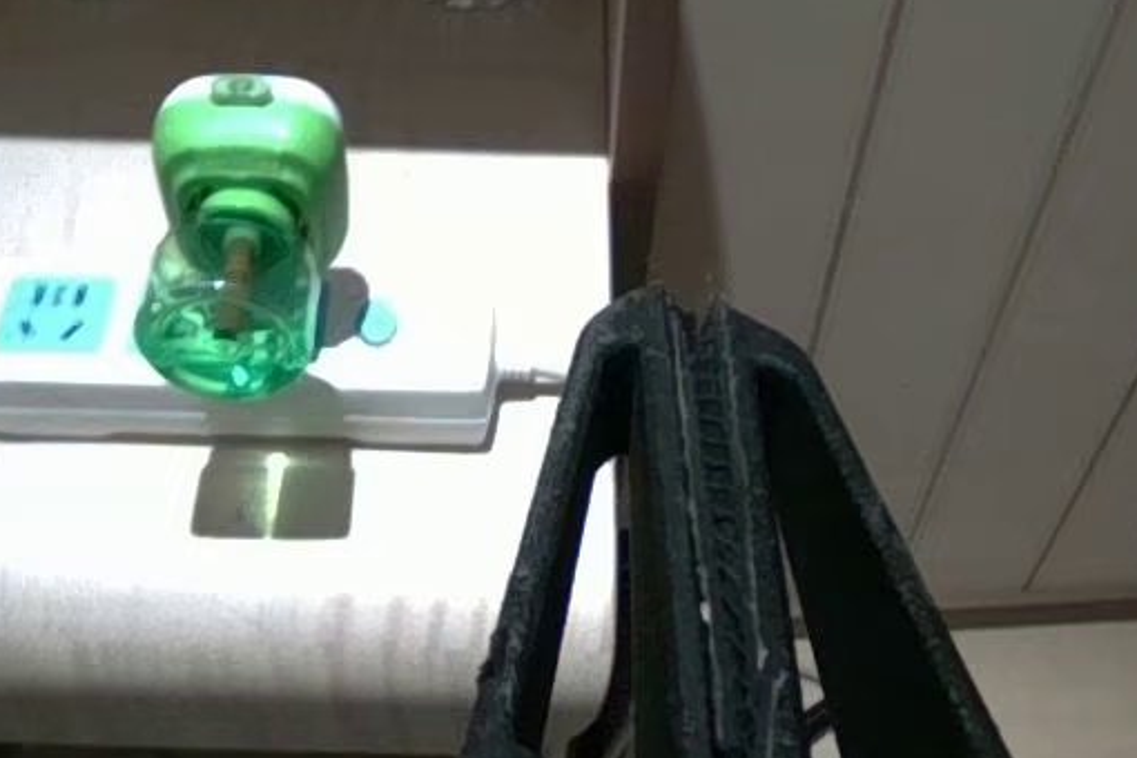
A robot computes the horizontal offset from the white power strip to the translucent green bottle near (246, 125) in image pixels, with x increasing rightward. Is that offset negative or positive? Positive.
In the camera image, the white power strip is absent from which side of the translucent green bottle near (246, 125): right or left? Right.
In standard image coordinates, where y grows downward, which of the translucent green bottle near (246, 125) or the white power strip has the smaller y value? The translucent green bottle.
